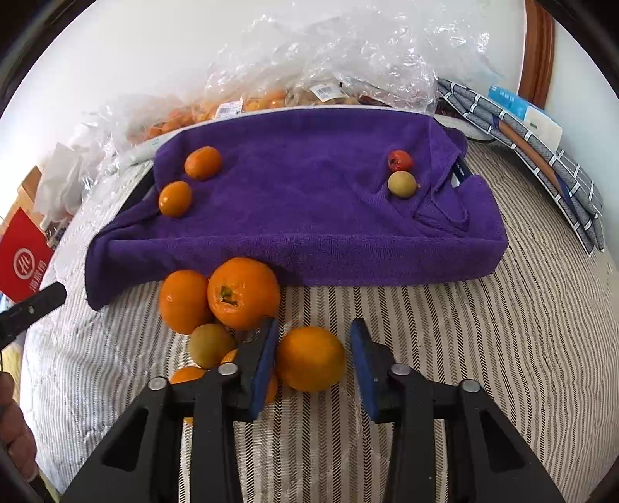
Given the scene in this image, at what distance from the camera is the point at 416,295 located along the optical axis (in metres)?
0.144

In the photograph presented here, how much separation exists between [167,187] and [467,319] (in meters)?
0.267

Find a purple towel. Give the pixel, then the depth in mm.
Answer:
(309, 201), 188 mm

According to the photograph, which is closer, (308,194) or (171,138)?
(308,194)

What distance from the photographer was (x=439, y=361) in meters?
0.118

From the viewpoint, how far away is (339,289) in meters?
0.151

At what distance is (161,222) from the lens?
0.200 metres

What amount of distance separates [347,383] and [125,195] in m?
0.365

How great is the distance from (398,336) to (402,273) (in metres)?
0.038

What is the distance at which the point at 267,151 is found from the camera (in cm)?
24.0

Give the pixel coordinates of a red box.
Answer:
(23, 259)

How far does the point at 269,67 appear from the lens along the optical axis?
0.963 feet

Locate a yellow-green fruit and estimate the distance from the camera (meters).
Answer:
[211, 345], 0.116 meters

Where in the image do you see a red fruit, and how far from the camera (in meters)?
(399,160), 0.192 meters

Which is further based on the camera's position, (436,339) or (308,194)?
(308,194)

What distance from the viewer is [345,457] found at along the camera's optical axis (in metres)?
0.093

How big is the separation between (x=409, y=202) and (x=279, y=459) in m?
0.196

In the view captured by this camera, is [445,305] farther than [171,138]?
No

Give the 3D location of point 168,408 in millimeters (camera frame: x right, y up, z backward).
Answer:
(-45, -44, -53)

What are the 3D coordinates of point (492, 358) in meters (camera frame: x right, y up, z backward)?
(0.114, -0.060, -0.112)

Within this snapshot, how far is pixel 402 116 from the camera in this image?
0.229m
